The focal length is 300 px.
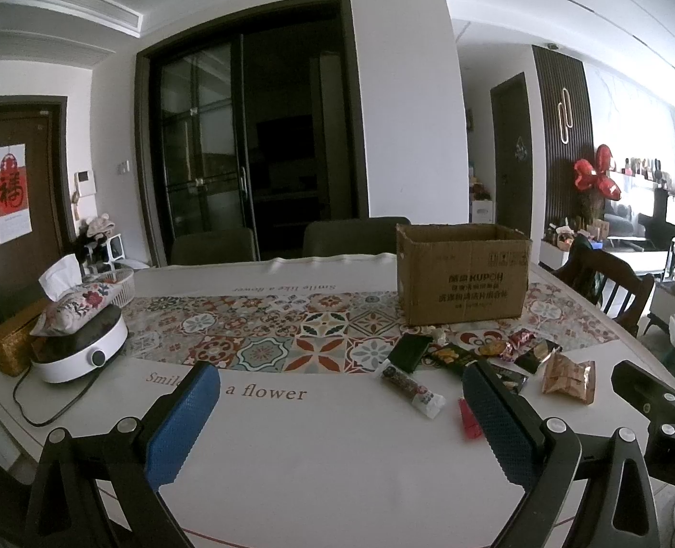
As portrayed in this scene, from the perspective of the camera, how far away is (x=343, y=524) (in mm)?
186

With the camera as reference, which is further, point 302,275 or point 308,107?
point 308,107

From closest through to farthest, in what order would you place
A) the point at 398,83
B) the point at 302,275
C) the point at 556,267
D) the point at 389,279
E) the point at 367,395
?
the point at 367,395 < the point at 389,279 < the point at 302,275 < the point at 398,83 < the point at 556,267

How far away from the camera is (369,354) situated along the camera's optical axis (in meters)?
0.439

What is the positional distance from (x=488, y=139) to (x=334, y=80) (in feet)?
8.950

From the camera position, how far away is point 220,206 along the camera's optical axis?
5.992 ft

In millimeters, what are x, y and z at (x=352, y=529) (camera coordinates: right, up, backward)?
(12, -218, -181)

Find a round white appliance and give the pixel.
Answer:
(80, 352)

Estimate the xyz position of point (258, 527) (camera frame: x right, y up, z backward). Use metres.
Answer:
(-0.071, -0.224, -0.182)

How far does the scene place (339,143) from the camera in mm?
1659

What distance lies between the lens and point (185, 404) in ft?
0.259

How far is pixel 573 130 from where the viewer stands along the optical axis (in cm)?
185.9

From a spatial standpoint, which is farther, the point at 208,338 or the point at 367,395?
the point at 208,338

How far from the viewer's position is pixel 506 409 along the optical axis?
71 millimetres

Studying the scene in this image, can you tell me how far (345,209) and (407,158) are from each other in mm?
492

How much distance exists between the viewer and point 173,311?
637 mm

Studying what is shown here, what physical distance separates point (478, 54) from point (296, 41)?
2213 mm

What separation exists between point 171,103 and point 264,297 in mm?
1836

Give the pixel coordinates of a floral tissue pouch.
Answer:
(78, 306)
